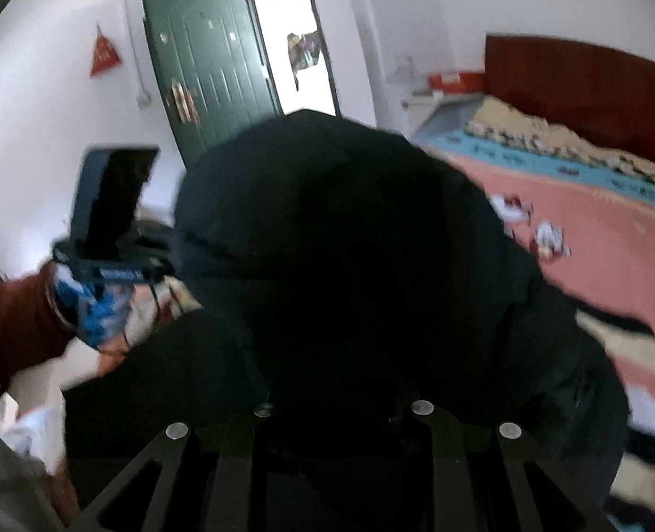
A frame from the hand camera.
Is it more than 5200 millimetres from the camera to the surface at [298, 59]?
nope
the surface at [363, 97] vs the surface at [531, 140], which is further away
the surface at [363, 97]
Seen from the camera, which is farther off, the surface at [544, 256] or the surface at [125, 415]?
the surface at [544, 256]
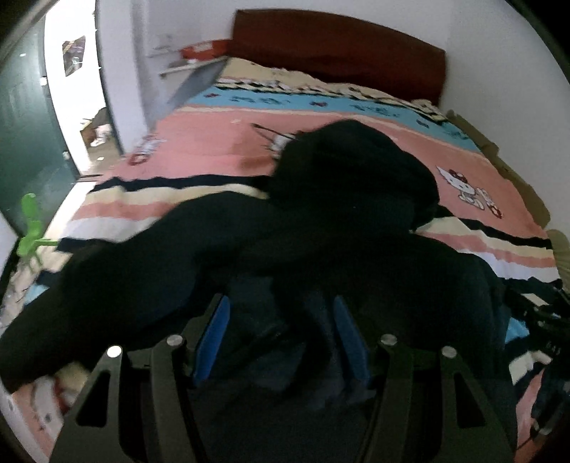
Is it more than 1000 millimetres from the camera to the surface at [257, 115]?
nope
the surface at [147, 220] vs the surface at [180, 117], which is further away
the surface at [180, 117]
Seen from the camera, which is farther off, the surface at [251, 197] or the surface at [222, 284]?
the surface at [251, 197]
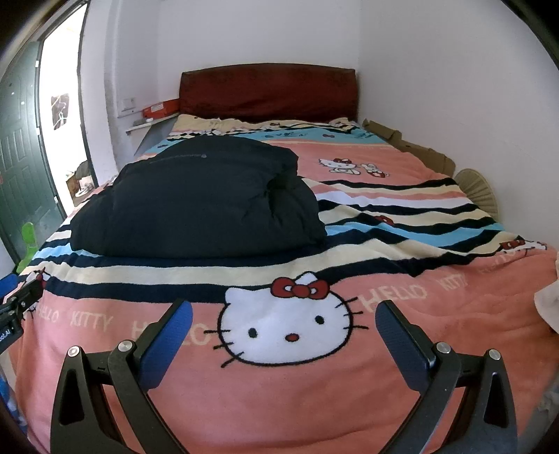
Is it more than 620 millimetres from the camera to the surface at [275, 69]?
yep
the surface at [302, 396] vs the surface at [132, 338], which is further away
the surface at [132, 338]
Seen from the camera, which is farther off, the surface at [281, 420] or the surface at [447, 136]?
the surface at [447, 136]
